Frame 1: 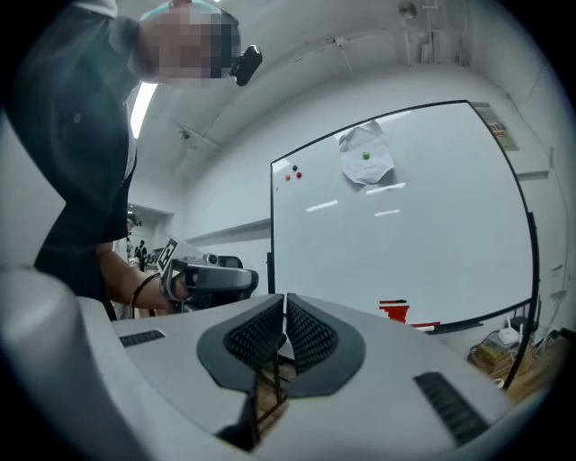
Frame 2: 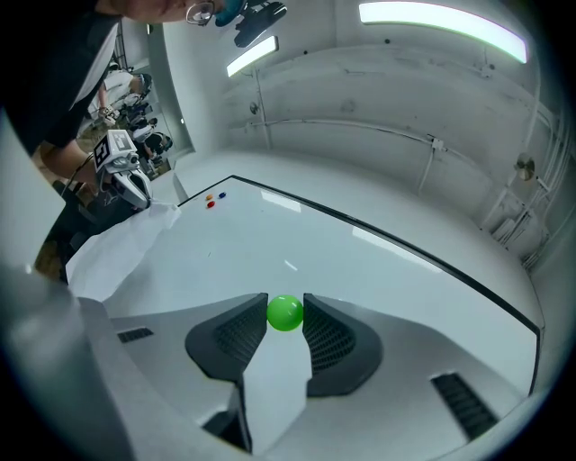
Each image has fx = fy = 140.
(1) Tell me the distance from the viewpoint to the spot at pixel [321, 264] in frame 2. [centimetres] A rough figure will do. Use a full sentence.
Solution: The scene depth at the spot at pixel [321, 264] in frame 2 is 21 centimeters.
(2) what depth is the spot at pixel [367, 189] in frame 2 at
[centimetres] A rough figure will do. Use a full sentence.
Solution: The spot at pixel [367, 189] in frame 2 is at a depth of 107 centimeters.
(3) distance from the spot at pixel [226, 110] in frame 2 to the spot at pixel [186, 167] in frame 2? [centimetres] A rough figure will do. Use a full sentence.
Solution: The distance separating the spot at pixel [226, 110] in frame 2 and the spot at pixel [186, 167] in frame 2 is roughly 169 centimeters.
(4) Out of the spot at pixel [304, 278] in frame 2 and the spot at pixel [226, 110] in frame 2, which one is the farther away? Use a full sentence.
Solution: Between the spot at pixel [304, 278] in frame 2 and the spot at pixel [226, 110] in frame 2, the one lying at greater depth is the spot at pixel [226, 110] in frame 2.
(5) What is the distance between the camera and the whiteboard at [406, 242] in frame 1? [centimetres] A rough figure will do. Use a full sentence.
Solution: Relative to the camera, the whiteboard at [406, 242] in frame 1 sits at a depth of 38 centimeters.
